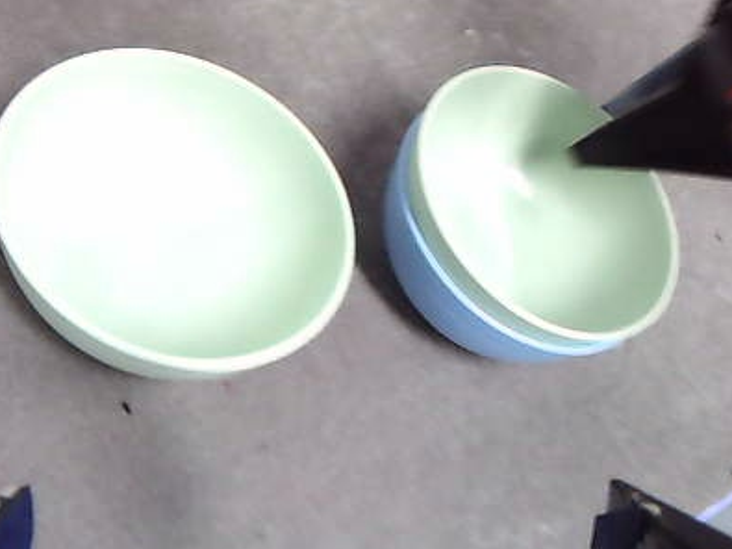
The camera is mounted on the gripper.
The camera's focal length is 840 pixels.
How much approach distance remains between the fingertips and the lone green bowl at column 167, row 203? A rough figure will do. -> About 24 cm
Relative to the gripper's current aim, how far over and up or down is the lone green bowl at column 167, row 203? A rough figure will do. -> Left 6 cm, up 0 cm
